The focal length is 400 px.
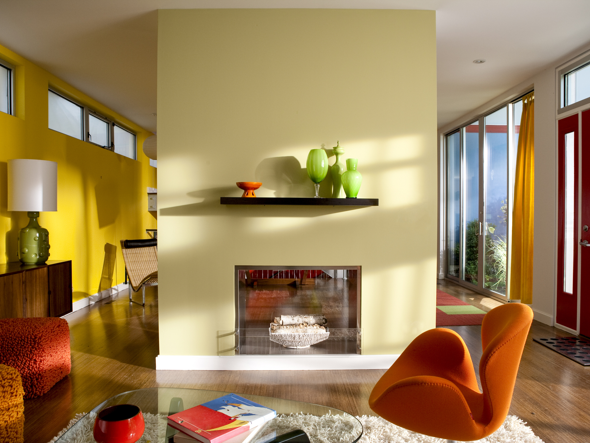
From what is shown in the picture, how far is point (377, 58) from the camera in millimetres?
2942

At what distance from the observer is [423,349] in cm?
191

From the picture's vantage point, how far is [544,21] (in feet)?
10.2

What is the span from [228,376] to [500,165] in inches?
171

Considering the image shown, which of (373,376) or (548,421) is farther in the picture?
(373,376)

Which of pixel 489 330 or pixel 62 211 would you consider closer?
pixel 489 330

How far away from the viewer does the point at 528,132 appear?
448 cm

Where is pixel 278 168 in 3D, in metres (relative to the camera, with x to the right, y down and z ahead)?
(-0.12, -0.39, 2.94)

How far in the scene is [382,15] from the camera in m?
2.93

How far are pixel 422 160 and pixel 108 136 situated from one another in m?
4.67

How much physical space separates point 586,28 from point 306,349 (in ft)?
11.2

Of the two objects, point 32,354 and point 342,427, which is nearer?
point 342,427

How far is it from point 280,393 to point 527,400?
1506 millimetres

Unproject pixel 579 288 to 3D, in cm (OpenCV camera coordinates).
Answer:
(260, 61, 363)

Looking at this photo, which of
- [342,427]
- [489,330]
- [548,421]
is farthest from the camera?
[548,421]

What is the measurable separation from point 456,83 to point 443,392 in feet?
13.3

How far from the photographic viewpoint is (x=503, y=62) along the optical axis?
395 cm

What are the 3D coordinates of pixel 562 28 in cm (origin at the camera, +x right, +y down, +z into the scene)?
(218, -157, 324)

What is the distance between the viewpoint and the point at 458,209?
6447 millimetres

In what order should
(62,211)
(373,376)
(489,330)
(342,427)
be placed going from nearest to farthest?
1. (342,427)
2. (489,330)
3. (373,376)
4. (62,211)

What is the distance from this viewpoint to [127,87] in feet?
15.3

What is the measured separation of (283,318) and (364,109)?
1.68 m

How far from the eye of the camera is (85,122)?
16.8 ft
